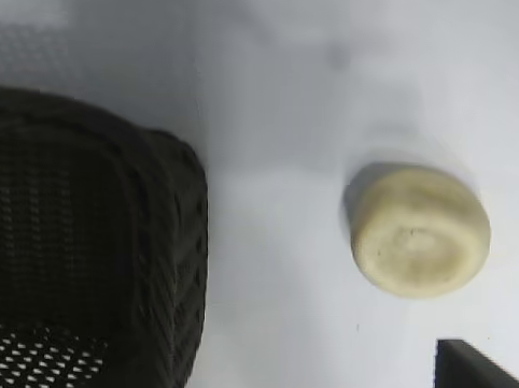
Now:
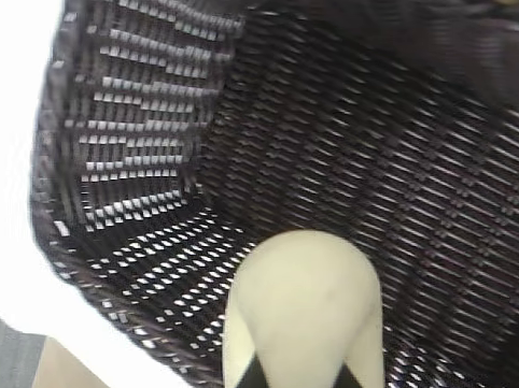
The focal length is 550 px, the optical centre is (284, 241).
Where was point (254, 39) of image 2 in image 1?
out of view
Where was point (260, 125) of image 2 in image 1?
out of view
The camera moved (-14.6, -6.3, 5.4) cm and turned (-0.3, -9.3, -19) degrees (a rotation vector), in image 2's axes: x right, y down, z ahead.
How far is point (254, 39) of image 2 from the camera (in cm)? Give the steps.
Match in image 1: out of view, so can't triangulate
Depth ≈ 27.5 cm
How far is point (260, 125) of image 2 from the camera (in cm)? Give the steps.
Match in image 1: out of view, so can't triangulate
Depth ≈ 28.1 cm
